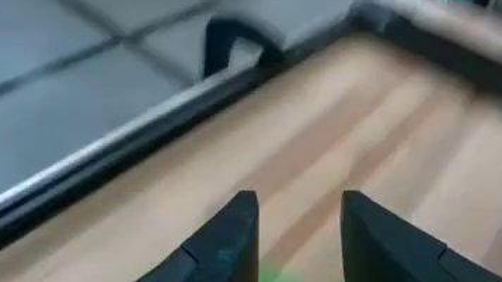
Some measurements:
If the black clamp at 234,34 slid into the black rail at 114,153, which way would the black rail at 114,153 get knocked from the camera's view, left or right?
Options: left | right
left
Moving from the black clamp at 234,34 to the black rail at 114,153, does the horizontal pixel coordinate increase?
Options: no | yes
no
